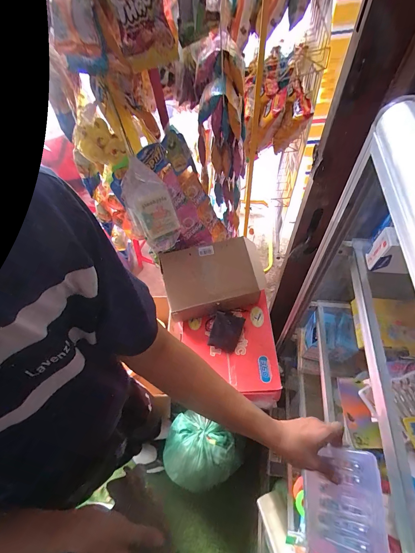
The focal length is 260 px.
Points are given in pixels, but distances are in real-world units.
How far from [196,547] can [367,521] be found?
1.008 meters

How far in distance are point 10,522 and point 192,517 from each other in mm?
1063

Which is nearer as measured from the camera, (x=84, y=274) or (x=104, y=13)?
(x=84, y=274)

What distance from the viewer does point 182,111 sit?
82.9cm

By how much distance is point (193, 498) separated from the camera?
3.601 feet

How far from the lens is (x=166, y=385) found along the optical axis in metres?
0.391

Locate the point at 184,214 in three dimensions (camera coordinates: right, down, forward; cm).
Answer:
(-6.7, -18.5, 81.9)

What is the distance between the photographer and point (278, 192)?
1.411 m

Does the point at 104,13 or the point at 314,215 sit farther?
the point at 314,215

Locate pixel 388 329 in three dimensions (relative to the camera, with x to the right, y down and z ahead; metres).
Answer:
(0.392, 0.116, 0.539)

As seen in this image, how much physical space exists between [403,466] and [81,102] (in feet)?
3.380

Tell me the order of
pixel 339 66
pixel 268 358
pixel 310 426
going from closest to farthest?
pixel 310 426 → pixel 268 358 → pixel 339 66

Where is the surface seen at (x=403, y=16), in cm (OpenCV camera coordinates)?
(26.9, -35.2, 37.2)

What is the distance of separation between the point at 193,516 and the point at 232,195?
1.341m

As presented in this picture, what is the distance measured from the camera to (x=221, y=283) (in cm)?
84.2

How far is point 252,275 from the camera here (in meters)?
0.829

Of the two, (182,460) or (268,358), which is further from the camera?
(182,460)

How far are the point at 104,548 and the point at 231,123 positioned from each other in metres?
0.843

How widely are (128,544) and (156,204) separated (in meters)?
0.657

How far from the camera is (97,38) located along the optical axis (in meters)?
0.465

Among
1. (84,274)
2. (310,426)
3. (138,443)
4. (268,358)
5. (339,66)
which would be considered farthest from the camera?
(339,66)

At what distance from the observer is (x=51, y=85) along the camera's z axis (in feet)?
1.972

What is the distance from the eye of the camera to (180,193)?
30.66 inches
